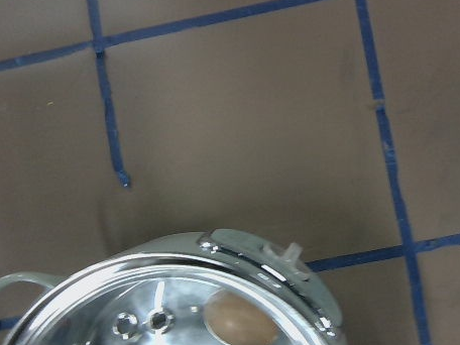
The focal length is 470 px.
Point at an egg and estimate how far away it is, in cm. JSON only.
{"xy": [240, 323], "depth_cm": 33.8}
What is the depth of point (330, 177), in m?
0.411
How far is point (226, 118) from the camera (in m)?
0.418
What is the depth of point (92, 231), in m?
0.424
